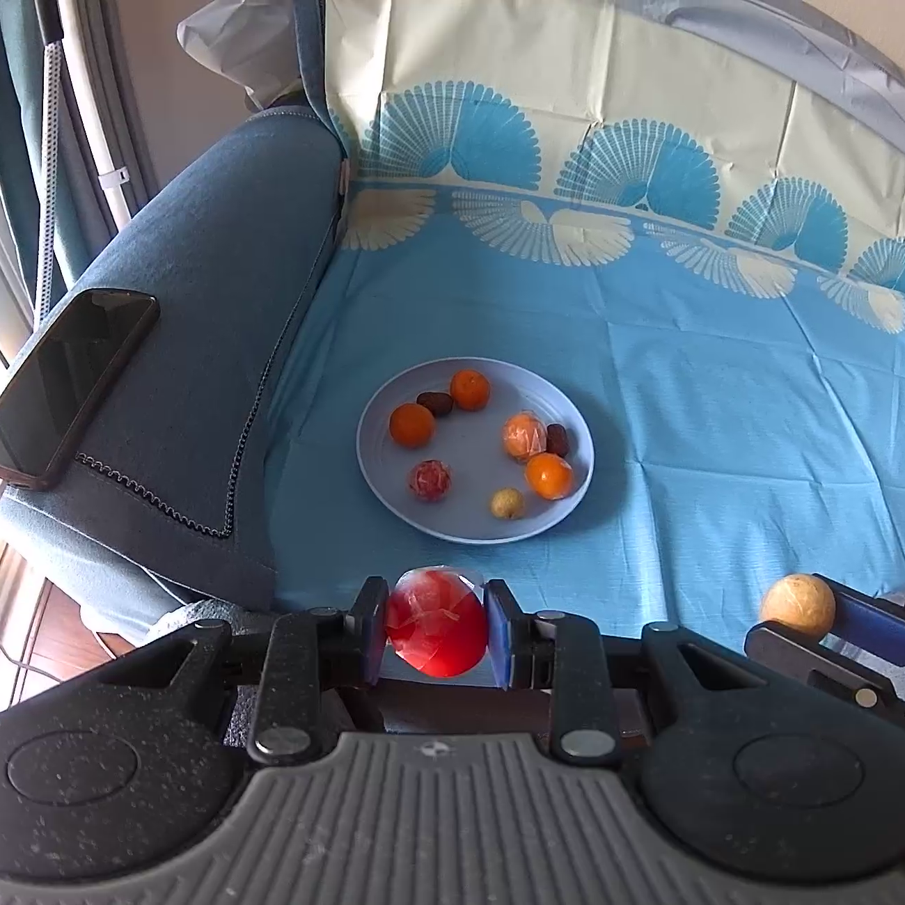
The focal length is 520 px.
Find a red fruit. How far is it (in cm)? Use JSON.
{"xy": [437, 631], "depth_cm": 13.6}
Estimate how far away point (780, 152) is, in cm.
58.9
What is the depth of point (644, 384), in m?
0.518
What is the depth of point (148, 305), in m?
0.311
